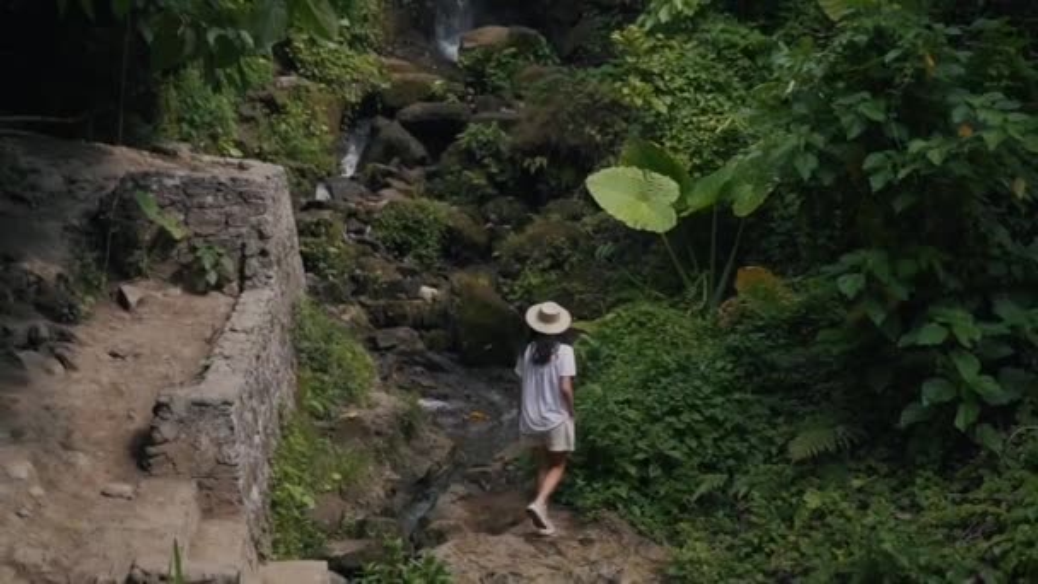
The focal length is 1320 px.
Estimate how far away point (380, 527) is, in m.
8.63
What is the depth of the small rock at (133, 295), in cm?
889.5
